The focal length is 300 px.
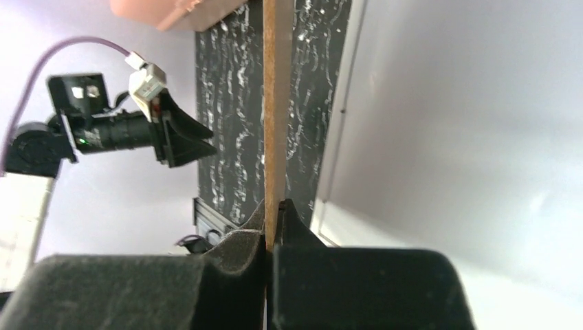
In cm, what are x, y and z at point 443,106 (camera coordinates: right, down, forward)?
(16.1, -6.6, 31.6)

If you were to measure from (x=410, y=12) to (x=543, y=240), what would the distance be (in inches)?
10.45

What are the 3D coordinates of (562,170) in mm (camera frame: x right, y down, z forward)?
(227, 2, 247)

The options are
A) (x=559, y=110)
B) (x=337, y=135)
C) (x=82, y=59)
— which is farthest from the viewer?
(x=82, y=59)

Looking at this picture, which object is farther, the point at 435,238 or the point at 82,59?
the point at 82,59

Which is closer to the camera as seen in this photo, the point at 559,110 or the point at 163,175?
the point at 559,110

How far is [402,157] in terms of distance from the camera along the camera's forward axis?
0.36m

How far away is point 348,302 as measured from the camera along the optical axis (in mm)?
30

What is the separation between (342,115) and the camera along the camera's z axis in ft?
1.39

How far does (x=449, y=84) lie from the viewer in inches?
12.20

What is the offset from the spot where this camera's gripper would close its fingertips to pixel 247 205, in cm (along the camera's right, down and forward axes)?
(-9.7, 6.9, 54.9)

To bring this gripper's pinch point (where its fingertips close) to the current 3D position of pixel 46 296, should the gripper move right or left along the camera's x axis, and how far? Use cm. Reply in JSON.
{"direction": "left", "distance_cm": 1.7}

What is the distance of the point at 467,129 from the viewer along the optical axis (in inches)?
11.78

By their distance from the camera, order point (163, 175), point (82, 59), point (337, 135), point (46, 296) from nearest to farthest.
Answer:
1. point (46, 296)
2. point (337, 135)
3. point (82, 59)
4. point (163, 175)

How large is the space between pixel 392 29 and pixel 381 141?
133 mm

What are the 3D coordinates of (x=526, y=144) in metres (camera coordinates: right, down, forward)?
(0.209, -0.022, 0.263)

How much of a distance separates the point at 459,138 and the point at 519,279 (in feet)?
0.47

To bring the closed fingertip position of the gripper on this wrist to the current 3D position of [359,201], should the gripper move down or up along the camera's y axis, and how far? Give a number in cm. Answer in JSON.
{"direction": "down", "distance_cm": 2.8}

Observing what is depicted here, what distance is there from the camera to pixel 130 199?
825 millimetres

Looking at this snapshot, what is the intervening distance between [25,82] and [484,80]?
0.85m

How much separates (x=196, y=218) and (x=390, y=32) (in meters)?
0.81

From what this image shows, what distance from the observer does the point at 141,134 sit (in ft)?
1.52

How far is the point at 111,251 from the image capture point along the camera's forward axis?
0.82 meters

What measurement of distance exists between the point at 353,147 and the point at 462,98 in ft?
0.49

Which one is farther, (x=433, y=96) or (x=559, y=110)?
(x=433, y=96)

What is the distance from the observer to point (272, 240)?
90mm

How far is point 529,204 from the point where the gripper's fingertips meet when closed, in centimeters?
25.1
